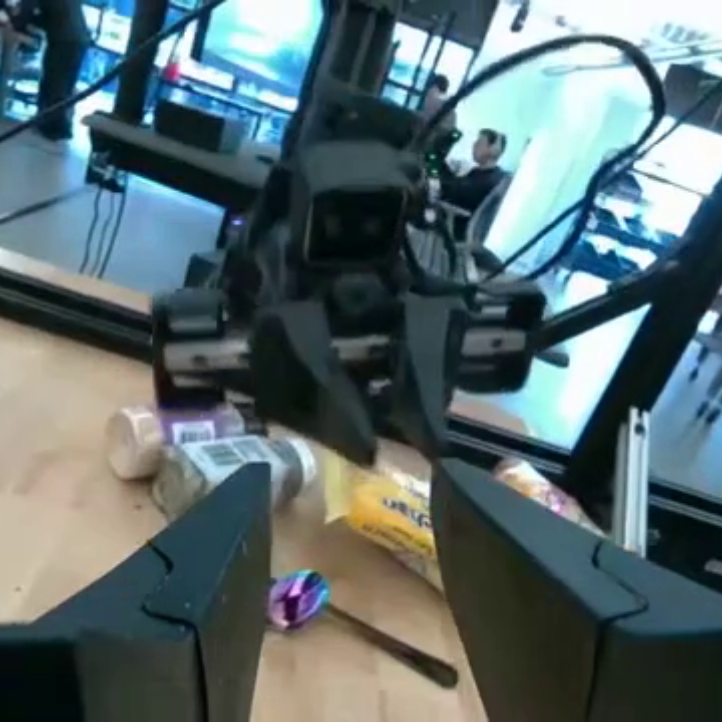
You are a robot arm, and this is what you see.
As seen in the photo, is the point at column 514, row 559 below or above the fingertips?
below
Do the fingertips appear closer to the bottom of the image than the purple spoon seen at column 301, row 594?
no
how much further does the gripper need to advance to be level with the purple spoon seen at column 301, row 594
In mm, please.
197 millimetres
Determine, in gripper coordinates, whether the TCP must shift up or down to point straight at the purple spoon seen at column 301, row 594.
down
